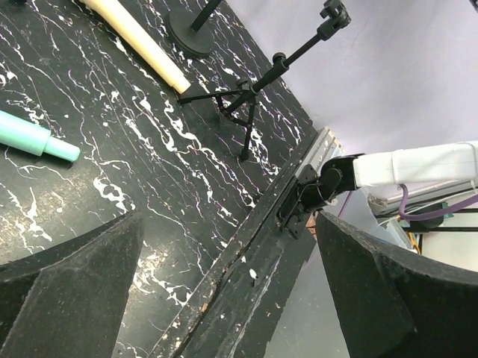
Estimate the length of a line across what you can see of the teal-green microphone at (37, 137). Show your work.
True span ~ 3.0 cm
Edges: (31, 153), (41, 128)
Span in pixels = sqrt((41 - 31)**2 + (153 - 128)**2) = 27 px
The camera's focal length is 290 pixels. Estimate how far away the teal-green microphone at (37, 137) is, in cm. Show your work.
Depth = focal length * true span / span in pixels = 290 * 3.0 / 27 = 32.2 cm
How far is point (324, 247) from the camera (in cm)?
13.6
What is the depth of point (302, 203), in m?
0.613
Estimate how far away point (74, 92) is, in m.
0.395
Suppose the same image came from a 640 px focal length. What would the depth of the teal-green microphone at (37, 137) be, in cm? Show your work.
Depth = focal length * true span / span in pixels = 640 * 3.0 / 27 = 71.1 cm
